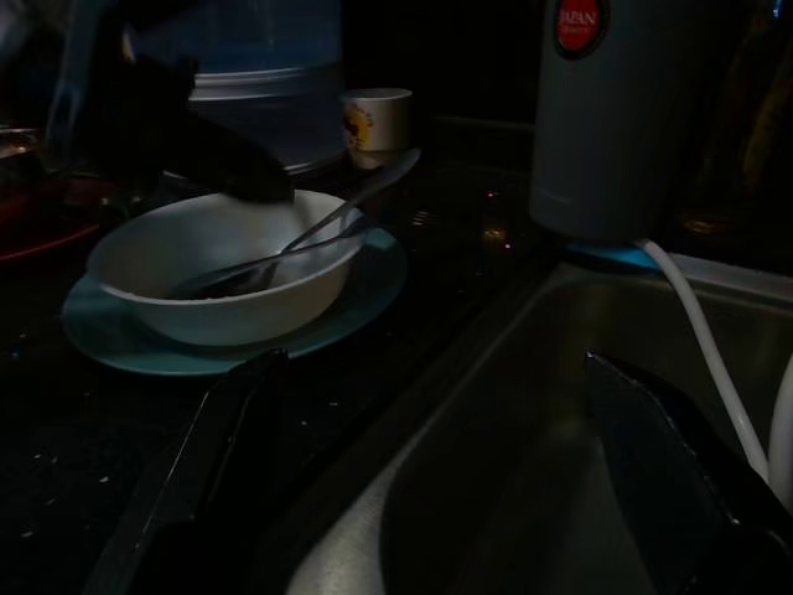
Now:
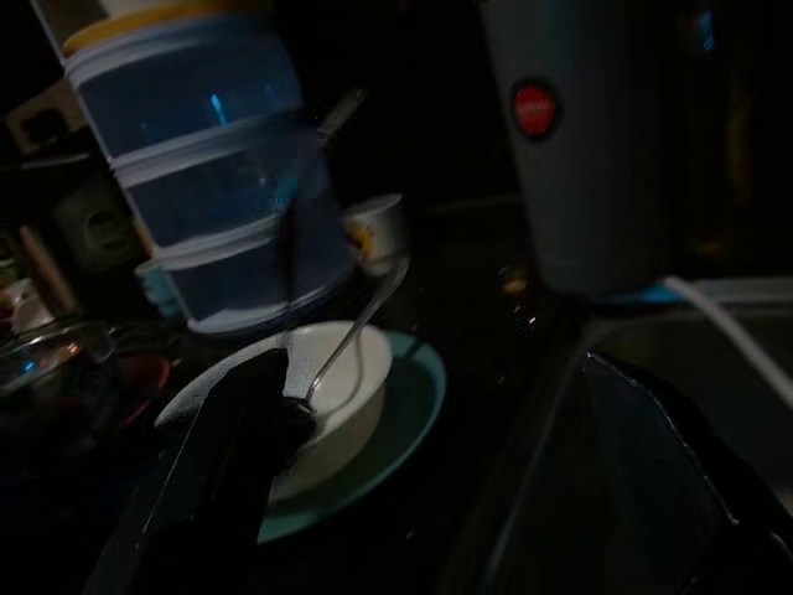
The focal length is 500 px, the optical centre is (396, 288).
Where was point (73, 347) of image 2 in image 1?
[22, 148]
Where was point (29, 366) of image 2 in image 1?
out of view
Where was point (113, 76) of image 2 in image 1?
out of view
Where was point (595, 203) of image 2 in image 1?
[606, 144]
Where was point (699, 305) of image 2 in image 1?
[670, 277]
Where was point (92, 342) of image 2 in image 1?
[42, 148]
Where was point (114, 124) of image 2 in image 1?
out of view
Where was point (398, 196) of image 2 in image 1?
[407, 92]
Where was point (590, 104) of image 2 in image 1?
[637, 32]
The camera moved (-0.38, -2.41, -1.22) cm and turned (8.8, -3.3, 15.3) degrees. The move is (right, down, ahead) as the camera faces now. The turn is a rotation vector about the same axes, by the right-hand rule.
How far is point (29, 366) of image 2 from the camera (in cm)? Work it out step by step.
In image 1: out of view, so can't triangulate
Depth ≈ 48.5 cm
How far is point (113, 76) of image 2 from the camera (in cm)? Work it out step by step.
In image 1: out of view, so can't triangulate
Depth ≈ 49.6 cm
